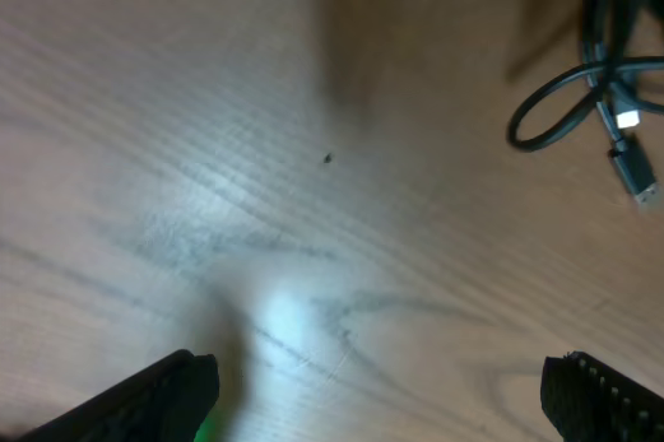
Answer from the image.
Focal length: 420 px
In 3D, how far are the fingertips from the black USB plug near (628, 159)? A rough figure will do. 18 cm
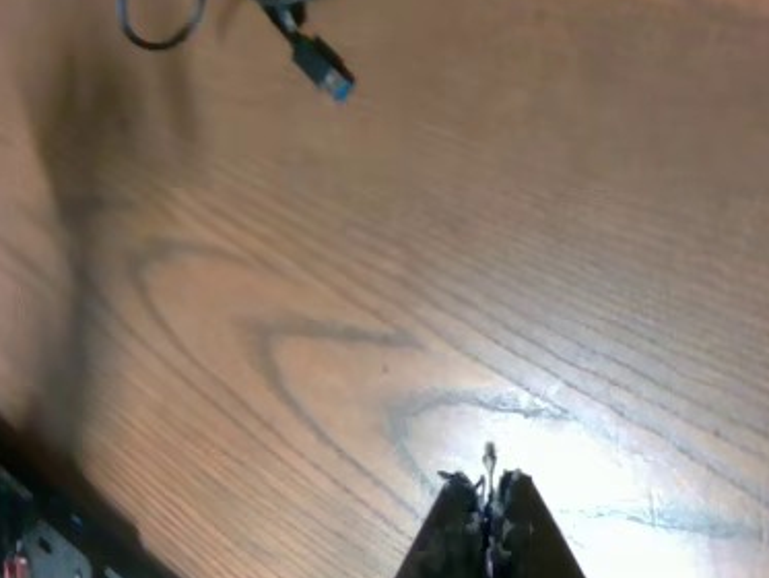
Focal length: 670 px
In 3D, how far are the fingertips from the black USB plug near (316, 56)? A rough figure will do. 31 cm
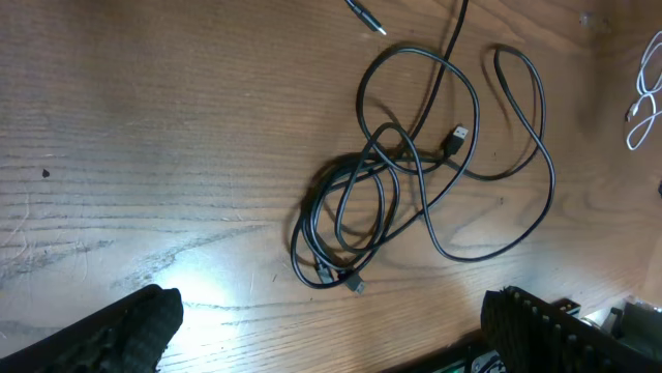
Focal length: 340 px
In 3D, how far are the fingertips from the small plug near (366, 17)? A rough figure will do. 23 cm
